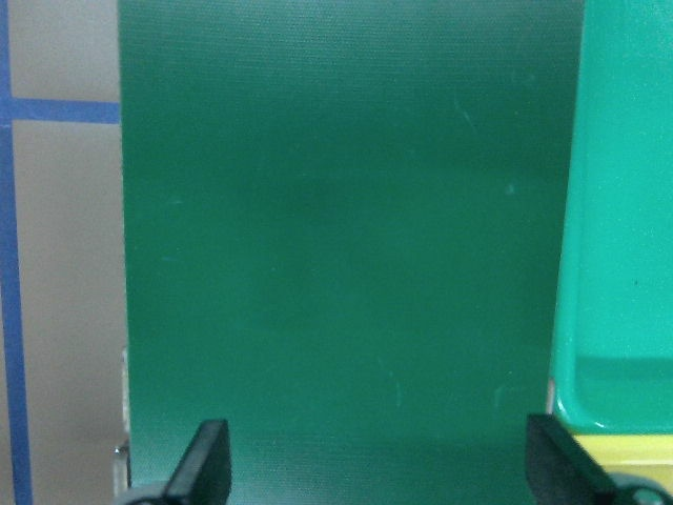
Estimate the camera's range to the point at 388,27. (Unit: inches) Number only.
6.2

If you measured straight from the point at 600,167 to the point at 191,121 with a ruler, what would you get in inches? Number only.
7.2

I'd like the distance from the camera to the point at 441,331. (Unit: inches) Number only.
6.7

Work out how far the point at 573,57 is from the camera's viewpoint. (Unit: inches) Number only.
6.1

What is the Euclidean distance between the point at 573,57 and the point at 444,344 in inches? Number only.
4.1

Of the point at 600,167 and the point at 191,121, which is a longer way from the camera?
point at 600,167

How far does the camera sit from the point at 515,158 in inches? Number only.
6.4

